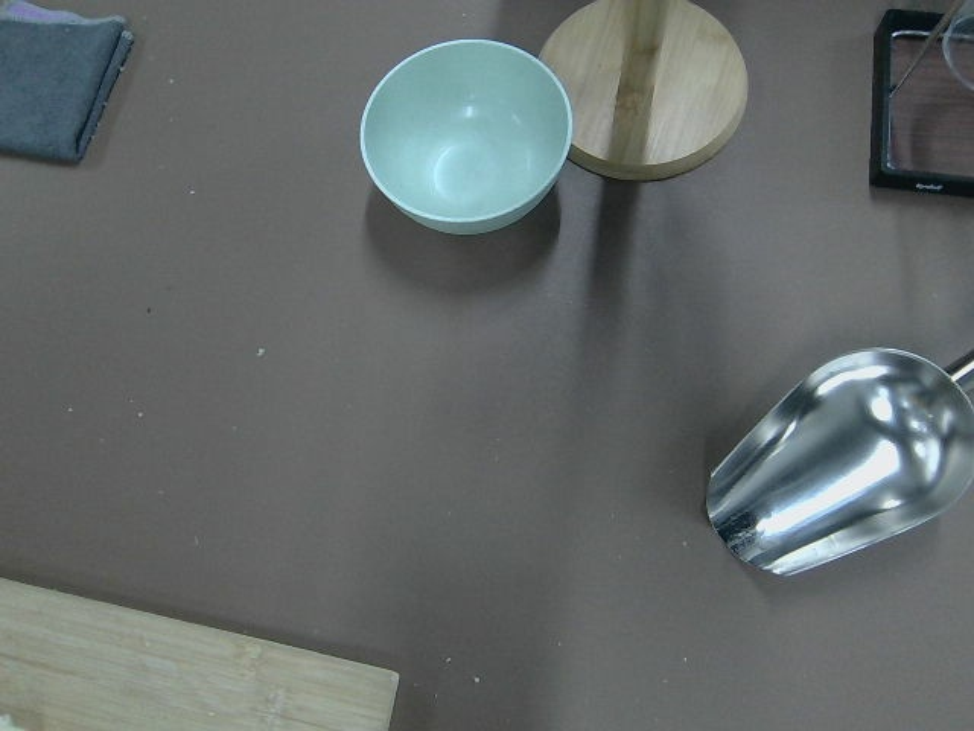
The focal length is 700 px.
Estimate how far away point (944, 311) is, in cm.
43.7
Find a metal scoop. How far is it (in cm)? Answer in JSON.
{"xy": [863, 453], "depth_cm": 39.1}
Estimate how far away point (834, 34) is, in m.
0.503
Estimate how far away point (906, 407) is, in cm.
39.0
